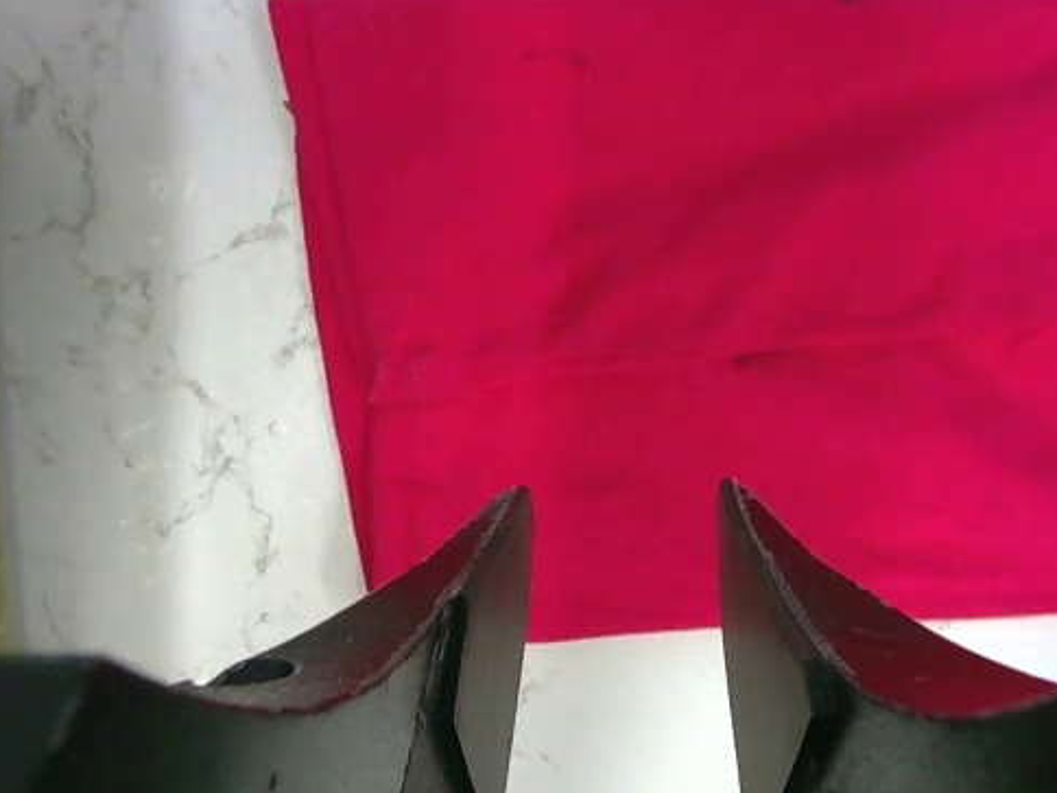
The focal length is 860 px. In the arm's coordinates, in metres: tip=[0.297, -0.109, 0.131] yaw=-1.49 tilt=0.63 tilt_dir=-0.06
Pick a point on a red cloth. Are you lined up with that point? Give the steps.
Red cloth: at (946, 265)
Spot straight below the gripper: (587, 373)
Gap right in the image ≈ 0.109 m
Gap up in the image ≈ 0.030 m
Image right, in the arm's axes = (cos(yaw), sin(yaw)) = (cos(-1.49), sin(-1.49)) = (0.081, -0.997)
Image up, in the arm's axes = (-sin(yaw), cos(yaw)) = (0.997, 0.081)
Move = gap right * image right + gap up * image up = 0.109 * (0.081, -0.997) + 0.030 * (0.997, 0.081) = (0.039, -0.106) m
Target = tip + move = (0.297, -0.109) + (0.039, -0.106) = (0.336, -0.215) m
Distance to move = sqrt(0.039^2 + (-0.106)^2) = 0.113 m
Lined up (within 0.02 m)? 0.113 >= 0.02, so no
